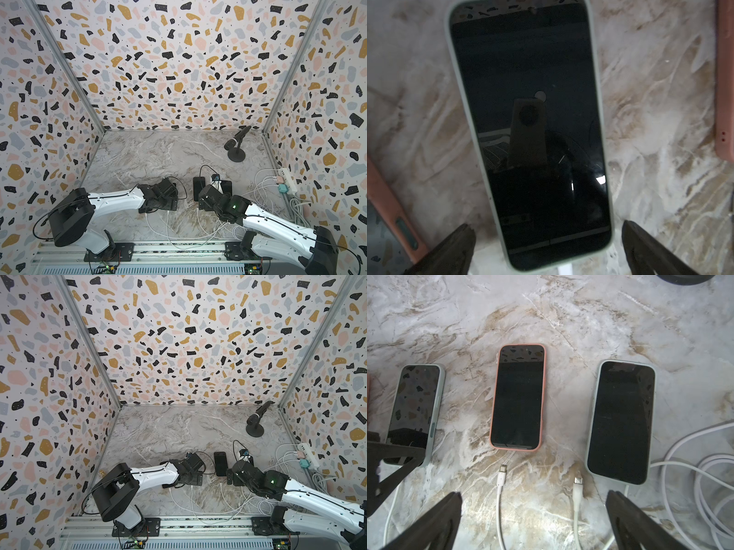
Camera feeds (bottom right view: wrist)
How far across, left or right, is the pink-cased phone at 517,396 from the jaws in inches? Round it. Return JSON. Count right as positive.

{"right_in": -1}

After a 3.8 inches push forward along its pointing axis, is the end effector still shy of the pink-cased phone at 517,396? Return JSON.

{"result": true}

